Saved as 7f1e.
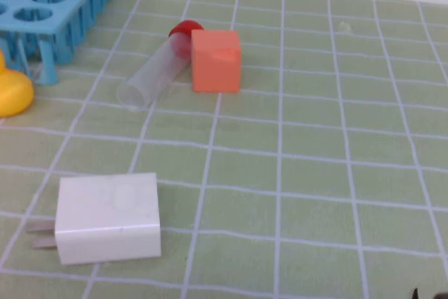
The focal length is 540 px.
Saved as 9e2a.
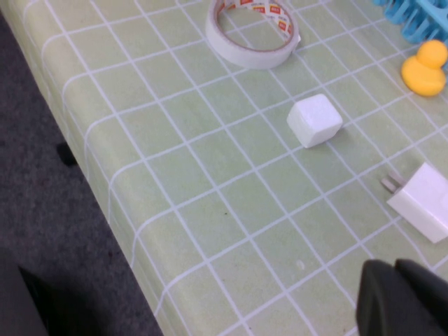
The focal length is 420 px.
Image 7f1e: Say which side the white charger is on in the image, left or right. Left.
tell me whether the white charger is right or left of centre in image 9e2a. Right.
